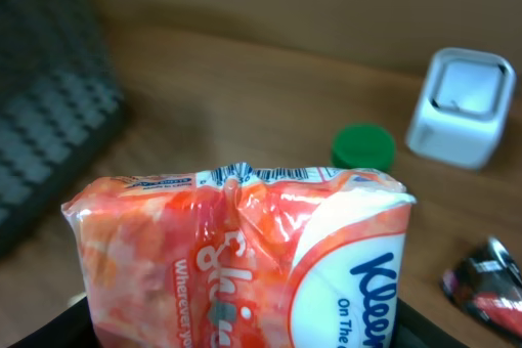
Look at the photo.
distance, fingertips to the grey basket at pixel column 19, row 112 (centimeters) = 39.5
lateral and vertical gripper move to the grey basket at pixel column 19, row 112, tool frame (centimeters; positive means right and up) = [-26.0, -3.3]
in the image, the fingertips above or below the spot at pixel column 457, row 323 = above
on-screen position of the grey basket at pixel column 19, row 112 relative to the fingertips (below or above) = above
